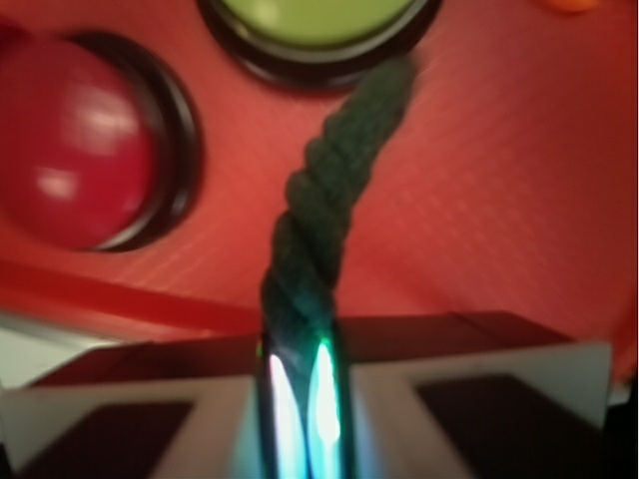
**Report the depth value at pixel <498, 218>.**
about 12.4 centimeters

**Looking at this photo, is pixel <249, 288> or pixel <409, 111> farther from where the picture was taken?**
pixel <249, 288>

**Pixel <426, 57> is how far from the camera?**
about 11.1 centimeters

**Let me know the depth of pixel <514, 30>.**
about 10.6 centimeters

